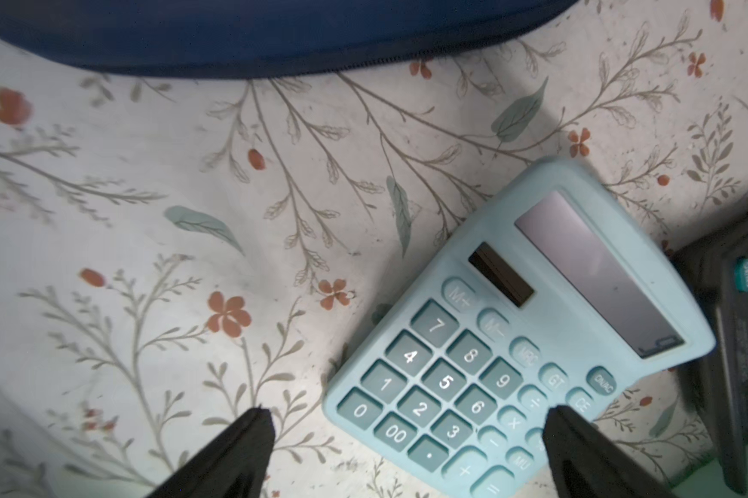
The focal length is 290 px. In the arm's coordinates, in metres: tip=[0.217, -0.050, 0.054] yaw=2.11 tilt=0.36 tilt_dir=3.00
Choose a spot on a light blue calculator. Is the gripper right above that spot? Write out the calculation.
Light blue calculator: at (550, 308)
Spot straight below the gripper: (388, 367)
Gap right in the image ≈ 0.068 m
Gap up in the image ≈ 0.024 m
Image right, in the arm's axes = (cos(yaw), sin(yaw)) = (cos(2.11), sin(2.11)) = (-0.513, 0.858)
Image up, in the arm's axes = (-sin(yaw), cos(yaw)) = (-0.858, -0.513)
Move = gap right · image right + gap up · image up = 0.068 · (-0.513, 0.858) + 0.024 · (-0.858, -0.513) = (-0.055, 0.046) m
Goal = tip + move = (0.217, -0.050) + (-0.055, 0.046) = (0.162, -0.004) m
Distance to move = √((-0.055)² + 0.046²) = 0.072 m
Lined up (within 0.02 m)? 0.072 ≥ 0.02, so no
